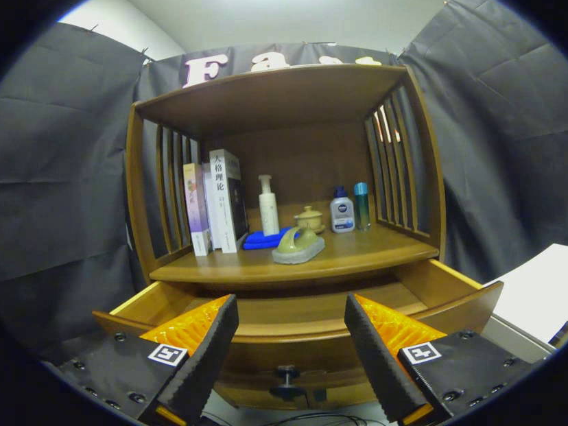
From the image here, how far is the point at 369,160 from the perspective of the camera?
0.64 metres

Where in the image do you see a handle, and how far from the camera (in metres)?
(298,245), 0.387 metres

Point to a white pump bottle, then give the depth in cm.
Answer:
(267, 206), 57.1 cm

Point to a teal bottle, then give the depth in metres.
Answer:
(361, 206), 0.567 metres

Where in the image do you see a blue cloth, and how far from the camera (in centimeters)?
(262,239), 51.6 centimeters

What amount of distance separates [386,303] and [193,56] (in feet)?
6.30

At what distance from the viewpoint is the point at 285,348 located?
164mm

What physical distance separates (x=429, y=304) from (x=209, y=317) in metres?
0.36

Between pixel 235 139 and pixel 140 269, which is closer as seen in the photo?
pixel 235 139

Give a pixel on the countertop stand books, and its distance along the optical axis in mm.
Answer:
(214, 208), 518 mm

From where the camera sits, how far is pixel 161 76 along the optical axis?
3.453 feet

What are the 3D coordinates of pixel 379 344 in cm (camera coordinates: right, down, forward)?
(4.2, 6.8, 7.7)

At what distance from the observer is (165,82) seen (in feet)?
3.49

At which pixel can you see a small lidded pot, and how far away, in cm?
(309, 218), 57.3 cm

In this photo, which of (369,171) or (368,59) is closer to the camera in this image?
(369,171)

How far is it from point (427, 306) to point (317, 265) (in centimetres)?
21.8

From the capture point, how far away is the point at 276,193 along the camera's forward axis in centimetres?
67.2

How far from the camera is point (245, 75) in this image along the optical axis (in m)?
0.31

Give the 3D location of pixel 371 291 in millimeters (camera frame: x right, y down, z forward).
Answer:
(179, 187, 415)

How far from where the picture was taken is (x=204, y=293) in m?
0.47

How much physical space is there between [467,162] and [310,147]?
2.562ft

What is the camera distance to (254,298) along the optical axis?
1.491ft
